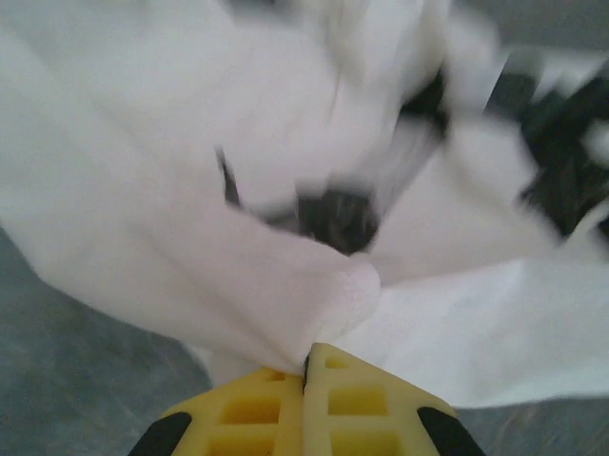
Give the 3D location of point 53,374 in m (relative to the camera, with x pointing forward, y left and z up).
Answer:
(0.194, 0.129, -0.076)

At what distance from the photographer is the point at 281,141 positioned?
10.23 inches

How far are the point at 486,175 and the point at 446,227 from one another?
5.9 centimetres

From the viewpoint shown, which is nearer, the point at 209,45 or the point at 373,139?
the point at 209,45

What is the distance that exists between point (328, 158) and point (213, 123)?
0.08 meters

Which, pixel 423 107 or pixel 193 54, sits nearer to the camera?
pixel 193 54

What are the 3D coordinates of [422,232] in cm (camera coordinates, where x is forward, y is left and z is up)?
(27.4, -9.0, -0.2)

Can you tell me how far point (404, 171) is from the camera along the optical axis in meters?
0.28

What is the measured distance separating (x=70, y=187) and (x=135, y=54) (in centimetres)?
9.2

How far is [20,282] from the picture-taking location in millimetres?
192

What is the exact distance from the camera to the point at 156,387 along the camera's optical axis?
0.708ft

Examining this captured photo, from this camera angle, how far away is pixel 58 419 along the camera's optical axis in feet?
0.63

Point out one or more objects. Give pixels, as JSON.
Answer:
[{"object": "t-shirt", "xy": [239, 275]}]

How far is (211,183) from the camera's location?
0.23 metres

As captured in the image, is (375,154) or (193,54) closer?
(193,54)

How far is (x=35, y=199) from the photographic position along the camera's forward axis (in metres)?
0.20

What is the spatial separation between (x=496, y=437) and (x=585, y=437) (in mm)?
150

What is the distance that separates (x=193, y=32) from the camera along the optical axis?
0.24 metres
